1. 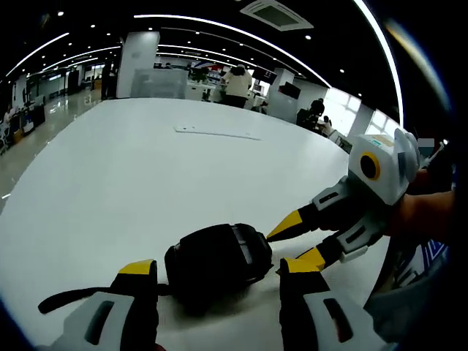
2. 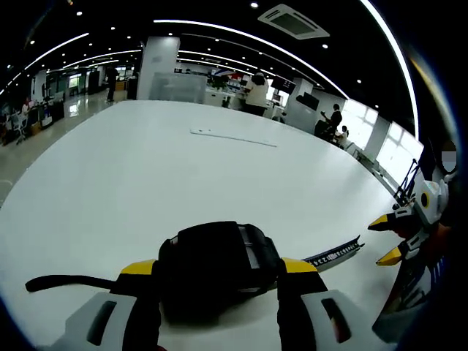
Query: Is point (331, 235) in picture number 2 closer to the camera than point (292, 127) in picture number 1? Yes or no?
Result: Yes
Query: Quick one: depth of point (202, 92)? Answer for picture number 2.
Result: About 1.13 metres
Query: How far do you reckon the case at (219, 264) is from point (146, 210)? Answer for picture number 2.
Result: About 0.15 metres
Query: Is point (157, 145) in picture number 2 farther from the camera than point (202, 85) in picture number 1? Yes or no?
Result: No
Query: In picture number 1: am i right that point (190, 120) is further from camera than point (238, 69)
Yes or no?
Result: No
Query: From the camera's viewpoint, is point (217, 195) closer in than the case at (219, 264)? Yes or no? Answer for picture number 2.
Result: No
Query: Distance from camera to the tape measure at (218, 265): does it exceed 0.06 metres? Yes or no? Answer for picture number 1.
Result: Yes
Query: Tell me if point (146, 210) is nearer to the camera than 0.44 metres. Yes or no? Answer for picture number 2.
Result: Yes
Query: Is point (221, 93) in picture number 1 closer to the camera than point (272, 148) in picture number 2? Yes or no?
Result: No
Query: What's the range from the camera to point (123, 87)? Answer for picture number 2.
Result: About 3.61 metres
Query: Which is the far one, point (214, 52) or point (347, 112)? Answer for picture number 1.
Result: Point (214, 52)
